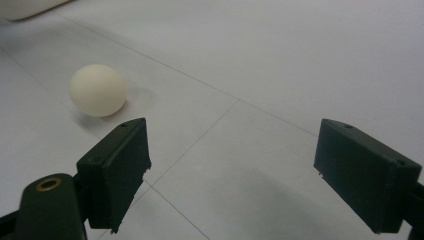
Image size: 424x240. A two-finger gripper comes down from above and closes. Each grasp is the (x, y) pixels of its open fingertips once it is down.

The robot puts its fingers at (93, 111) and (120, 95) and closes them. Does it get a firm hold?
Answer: No

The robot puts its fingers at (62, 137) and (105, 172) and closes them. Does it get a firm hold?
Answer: No

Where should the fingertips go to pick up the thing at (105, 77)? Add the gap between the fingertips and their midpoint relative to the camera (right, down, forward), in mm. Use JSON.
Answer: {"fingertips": [[72, 109], [141, 97]], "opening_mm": 57, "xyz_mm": [-84, -13, 174]}

